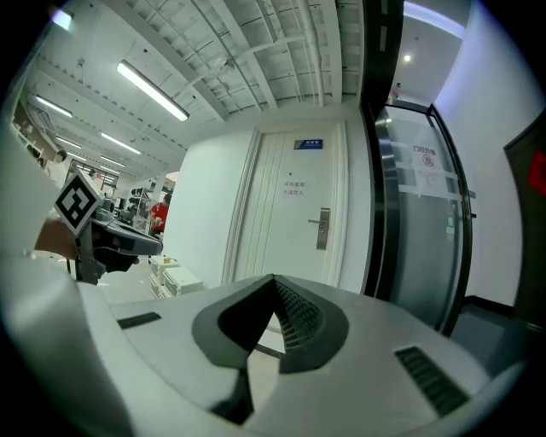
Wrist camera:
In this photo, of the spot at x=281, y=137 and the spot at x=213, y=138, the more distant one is the spot at x=213, y=138.
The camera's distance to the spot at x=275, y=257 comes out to 1.09 meters.
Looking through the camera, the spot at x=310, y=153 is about 1.21 meters away.
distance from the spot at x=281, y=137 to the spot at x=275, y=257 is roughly 1.29 meters
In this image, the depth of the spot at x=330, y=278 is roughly 0.88 meters.
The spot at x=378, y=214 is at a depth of 0.79 meters.
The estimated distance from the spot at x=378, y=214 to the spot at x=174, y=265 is 2.18 meters.
